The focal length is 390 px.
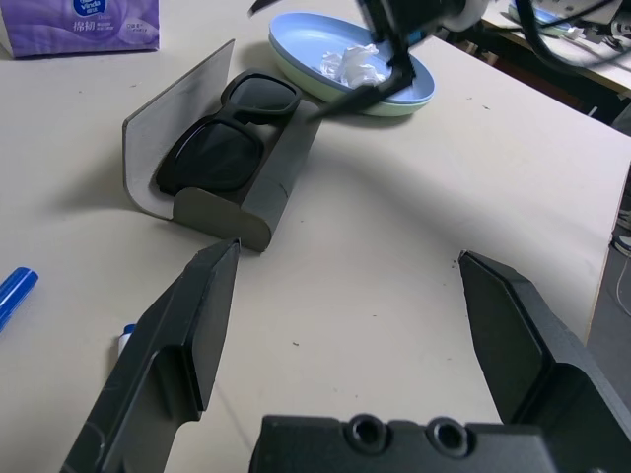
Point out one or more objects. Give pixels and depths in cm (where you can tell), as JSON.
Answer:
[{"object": "round light-blue plate", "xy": [311, 62]}, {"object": "grey oblong glasses case", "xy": [213, 148]}, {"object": "black sunglasses", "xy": [230, 133], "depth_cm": 26.9}, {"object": "crumpled white tissue", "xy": [350, 66], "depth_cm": 38.3}, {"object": "green plate", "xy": [388, 106]}]

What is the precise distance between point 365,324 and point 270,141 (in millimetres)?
148

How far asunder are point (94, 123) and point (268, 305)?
0.606 ft

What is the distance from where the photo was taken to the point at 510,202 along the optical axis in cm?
36.7

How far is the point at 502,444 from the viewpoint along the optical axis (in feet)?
0.185

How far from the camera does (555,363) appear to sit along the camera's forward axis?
74 millimetres

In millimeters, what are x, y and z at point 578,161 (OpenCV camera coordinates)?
(338, -100, 494)

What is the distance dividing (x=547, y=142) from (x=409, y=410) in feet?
1.523

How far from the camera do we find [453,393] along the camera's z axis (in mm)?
206

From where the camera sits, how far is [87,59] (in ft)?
1.057

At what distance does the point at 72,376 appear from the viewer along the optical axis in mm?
158

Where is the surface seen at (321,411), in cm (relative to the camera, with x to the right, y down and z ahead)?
(0.3, 8.0, 17.9)

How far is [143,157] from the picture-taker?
0.224 m

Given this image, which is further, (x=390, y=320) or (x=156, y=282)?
(x=390, y=320)

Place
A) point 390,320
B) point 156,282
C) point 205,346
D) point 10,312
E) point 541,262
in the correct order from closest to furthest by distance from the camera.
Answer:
1. point 205,346
2. point 10,312
3. point 156,282
4. point 390,320
5. point 541,262

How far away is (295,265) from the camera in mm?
235

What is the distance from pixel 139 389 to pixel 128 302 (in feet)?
0.439

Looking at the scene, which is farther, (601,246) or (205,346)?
(601,246)
